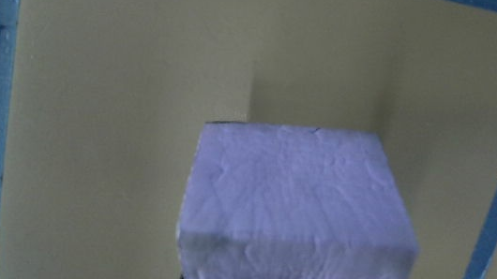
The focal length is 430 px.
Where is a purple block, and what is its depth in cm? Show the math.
Location: (297, 242)
Edge pixels: (178, 227), (411, 227)
Apparent size = 411 - 178 = 233 px
Real size ~ 6.7 cm
Distance from the camera = focal length * real size / apparent size = 430 * 6.7 / 233 = 12.4 cm
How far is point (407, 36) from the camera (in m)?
0.188
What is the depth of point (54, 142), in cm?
20.5
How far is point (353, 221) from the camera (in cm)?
12.7
